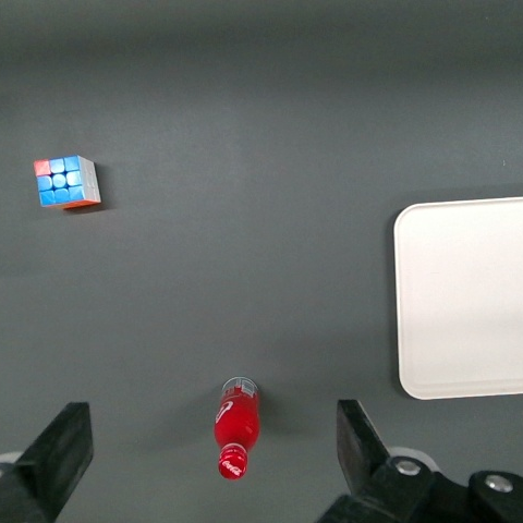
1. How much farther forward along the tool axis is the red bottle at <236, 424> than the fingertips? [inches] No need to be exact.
10 inches
